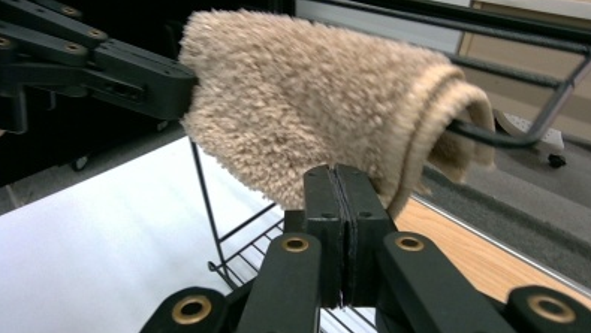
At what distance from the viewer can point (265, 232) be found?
39.5cm

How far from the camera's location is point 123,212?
430 millimetres

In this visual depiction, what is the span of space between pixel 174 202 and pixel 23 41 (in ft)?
1.119

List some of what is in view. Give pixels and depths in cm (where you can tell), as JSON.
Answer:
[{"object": "beige fluffy towel", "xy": [308, 96], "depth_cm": 12.9}, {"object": "black wire rack", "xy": [542, 117]}]

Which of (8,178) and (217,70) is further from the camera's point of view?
(8,178)

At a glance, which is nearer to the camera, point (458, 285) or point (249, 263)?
point (458, 285)

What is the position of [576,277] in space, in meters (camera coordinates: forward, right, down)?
(1.005, 0.899, 0.354)

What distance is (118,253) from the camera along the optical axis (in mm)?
381

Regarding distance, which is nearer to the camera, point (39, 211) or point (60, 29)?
point (60, 29)

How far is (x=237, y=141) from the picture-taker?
5.83 inches

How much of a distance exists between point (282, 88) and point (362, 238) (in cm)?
8.0

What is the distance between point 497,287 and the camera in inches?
14.02

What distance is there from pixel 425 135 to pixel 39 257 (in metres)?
0.446

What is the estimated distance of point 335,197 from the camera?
89 mm

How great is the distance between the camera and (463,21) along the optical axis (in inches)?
33.57

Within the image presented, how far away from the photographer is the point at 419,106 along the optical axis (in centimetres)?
10.6

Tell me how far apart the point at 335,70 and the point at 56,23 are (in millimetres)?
125

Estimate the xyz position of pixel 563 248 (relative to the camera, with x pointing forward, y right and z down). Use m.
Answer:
(1.088, 0.925, 0.284)
